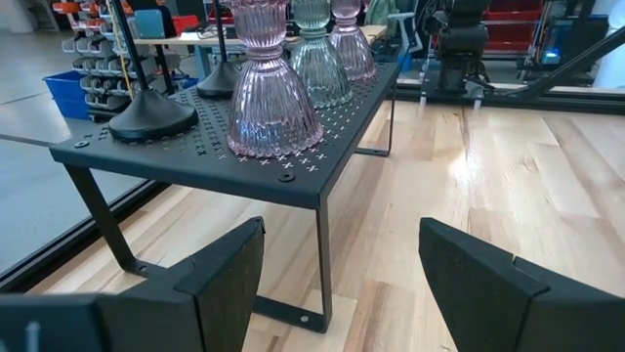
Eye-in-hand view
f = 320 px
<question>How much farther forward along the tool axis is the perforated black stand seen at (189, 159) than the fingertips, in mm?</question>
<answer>about 100 mm</answer>
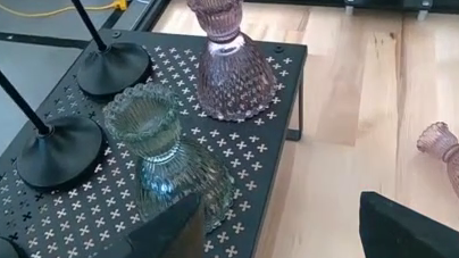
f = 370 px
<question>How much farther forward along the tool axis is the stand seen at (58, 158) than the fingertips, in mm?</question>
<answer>about 150 mm</answer>
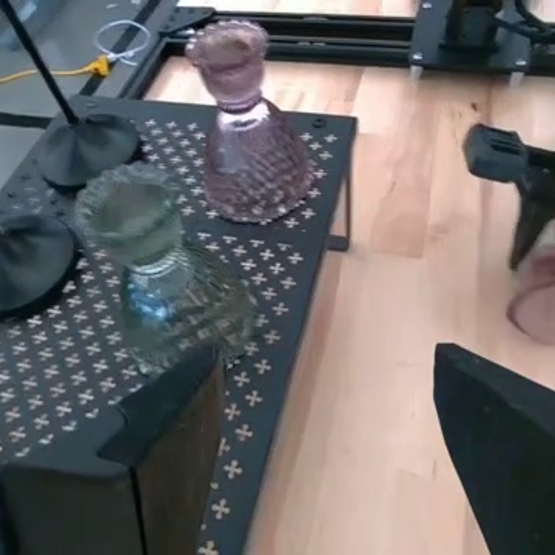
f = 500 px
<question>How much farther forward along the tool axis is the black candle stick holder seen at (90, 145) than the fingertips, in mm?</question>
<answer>about 227 mm</answer>
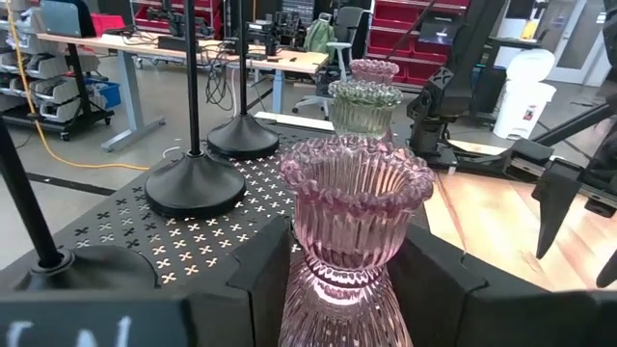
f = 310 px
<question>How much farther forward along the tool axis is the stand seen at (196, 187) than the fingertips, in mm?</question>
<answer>about 90 mm</answer>
